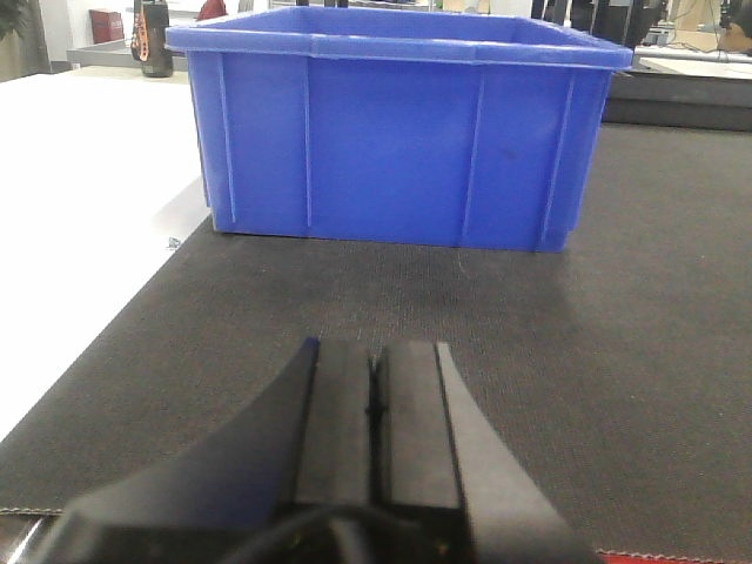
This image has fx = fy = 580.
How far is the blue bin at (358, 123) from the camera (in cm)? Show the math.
True size ≈ 32.8 cm
Endpoints: (194, 114), (596, 138)
Size in pixels = √((596 − 194)² + (138 − 114)²) = 403 px
Distance = focal length × true size / size in pixels = 580 × 32.8 / 403 = 47.2 cm
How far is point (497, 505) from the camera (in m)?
0.075
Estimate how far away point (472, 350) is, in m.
0.373
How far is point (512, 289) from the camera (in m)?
0.449
